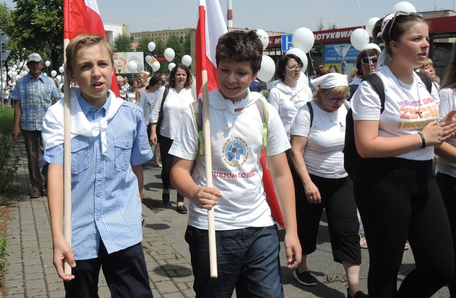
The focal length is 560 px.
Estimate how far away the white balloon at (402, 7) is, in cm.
813.3
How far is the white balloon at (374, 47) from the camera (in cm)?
703.5
